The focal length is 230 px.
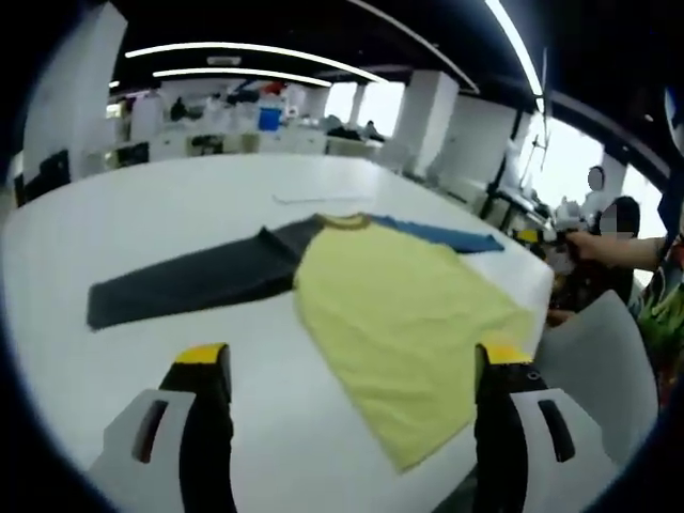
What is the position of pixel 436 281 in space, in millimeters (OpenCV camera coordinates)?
(145, 50, 363)

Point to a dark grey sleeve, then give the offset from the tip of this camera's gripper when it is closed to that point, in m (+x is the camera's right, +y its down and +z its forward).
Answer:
[186, 285], offset (-0.206, -0.008, 0.107)

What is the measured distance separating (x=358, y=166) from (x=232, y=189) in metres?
0.71

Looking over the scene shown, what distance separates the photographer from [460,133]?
4.13 metres

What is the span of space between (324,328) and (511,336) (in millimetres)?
292

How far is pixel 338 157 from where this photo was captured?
1.16 metres

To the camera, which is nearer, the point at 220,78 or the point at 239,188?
the point at 239,188

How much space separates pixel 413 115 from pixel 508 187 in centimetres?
377.1

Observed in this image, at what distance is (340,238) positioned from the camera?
41.0 cm

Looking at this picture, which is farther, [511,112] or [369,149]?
[511,112]

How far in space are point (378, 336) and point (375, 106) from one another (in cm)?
607.7

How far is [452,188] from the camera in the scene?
415.1cm

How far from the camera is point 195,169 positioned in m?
0.61

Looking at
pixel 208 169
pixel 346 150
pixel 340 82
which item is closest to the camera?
pixel 208 169

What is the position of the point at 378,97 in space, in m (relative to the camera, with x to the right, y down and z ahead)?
(0.721, -3.933, 4.798)

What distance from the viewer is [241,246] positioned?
12.93 inches

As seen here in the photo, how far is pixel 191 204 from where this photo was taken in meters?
0.41

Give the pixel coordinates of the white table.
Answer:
[138, 213]

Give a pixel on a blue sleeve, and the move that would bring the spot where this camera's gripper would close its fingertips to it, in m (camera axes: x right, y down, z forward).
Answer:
[439,233], offset (0.233, -0.099, 0.430)

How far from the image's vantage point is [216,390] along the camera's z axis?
6.2 centimetres
